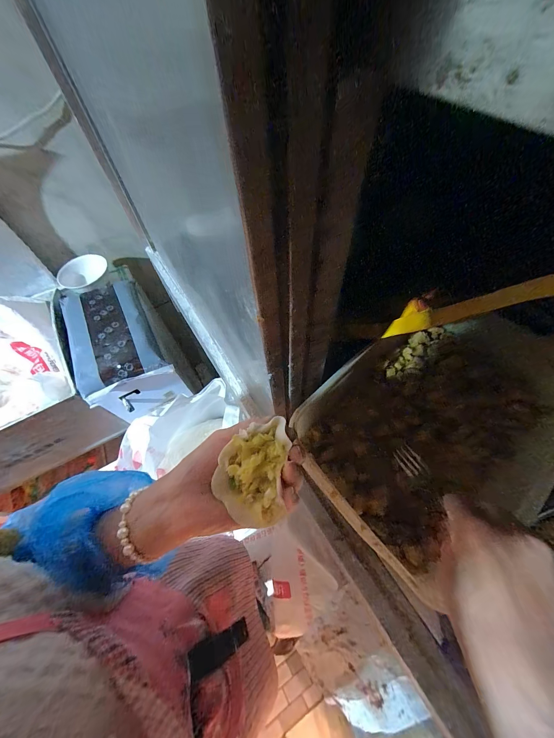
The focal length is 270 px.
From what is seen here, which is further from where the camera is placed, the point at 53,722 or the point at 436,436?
the point at 436,436

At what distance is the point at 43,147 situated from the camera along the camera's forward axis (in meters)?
0.608

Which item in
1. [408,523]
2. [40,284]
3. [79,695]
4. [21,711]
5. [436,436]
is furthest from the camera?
[40,284]

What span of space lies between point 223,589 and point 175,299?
1.885ft

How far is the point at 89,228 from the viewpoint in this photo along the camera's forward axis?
0.801 m

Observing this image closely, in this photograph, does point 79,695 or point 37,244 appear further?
point 37,244

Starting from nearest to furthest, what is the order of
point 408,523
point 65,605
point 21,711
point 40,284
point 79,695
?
point 21,711, point 79,695, point 65,605, point 408,523, point 40,284

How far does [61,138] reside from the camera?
0.588 m

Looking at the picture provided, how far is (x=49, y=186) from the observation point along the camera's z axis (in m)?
0.668

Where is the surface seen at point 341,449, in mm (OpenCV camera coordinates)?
(83, 103, 341)

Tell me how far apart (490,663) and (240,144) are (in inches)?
10.25

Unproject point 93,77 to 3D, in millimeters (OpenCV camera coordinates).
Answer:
(-224, -356, 324)

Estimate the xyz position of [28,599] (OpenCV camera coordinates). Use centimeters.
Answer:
(-18.1, 16.9, 19.4)

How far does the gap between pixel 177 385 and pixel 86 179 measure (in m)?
0.566

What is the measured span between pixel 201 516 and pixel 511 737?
7.84 inches

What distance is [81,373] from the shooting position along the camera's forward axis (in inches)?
23.60

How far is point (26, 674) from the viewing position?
15.1cm

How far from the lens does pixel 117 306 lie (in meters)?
0.697

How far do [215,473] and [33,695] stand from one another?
0.486 ft

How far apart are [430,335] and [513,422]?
150 mm

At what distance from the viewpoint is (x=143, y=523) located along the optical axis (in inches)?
8.80

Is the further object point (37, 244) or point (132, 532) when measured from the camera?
point (37, 244)

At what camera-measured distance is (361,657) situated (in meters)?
0.550
